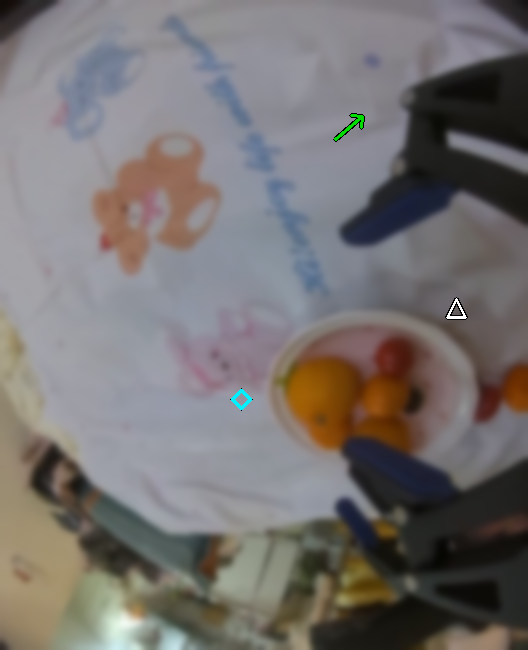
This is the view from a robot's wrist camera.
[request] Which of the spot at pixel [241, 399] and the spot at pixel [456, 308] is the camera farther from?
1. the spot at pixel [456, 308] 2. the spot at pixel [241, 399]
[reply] 2
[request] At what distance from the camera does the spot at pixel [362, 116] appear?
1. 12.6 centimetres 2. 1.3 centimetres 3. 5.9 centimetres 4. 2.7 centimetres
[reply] 1
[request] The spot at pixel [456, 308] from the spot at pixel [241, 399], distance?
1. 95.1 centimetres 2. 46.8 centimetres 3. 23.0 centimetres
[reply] 3
